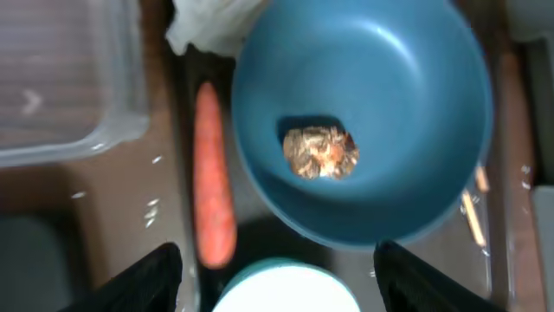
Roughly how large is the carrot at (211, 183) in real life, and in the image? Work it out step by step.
Actual size ≈ 13.6 cm
Edge pixels: (203, 84), (219, 268)
Size in the image = √((219 − 203)² + (268 − 84)²) = 185 px
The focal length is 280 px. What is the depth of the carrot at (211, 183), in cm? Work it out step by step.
Distance from the camera = focal length × actual size / size in the image = 280 × 13.6 / 185 = 20.6 cm
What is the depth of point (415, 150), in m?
0.252
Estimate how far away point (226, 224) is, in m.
0.204
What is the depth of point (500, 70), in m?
0.282
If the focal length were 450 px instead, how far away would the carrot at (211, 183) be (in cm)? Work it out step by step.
Distance from the camera = focal length × actual size / size in the image = 450 × 13.6 / 185 = 33.1 cm
